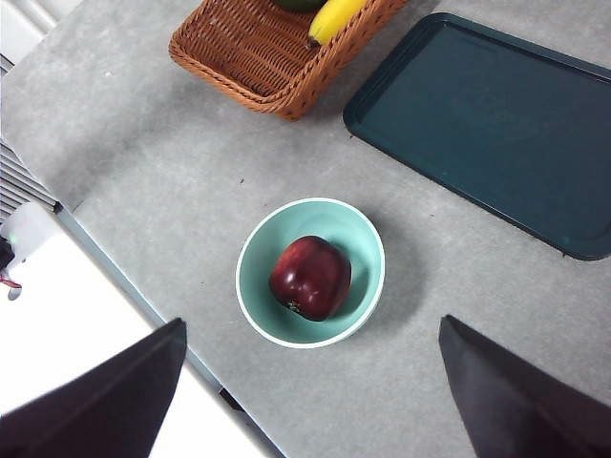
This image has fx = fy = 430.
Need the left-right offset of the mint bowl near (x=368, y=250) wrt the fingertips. 1.8 inches right
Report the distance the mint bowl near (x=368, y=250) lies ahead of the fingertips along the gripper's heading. 8.8 inches
